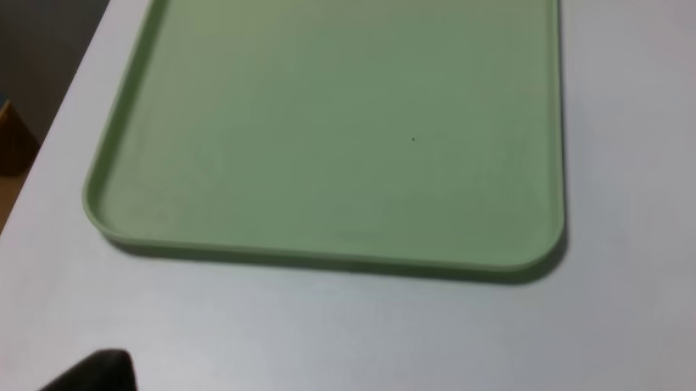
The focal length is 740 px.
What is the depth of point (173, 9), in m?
0.499
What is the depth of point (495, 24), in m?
0.489
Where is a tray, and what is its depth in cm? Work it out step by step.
Location: (340, 76)
Opposite edges: (117, 97), (561, 97)
Span in the image = 561 − 117 = 444 px
Actual span ≈ 26.8 cm
Depth = focal length × actual span / span in the image = 740 × 26.8 / 444 = 44.7 cm
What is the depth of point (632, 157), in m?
0.433
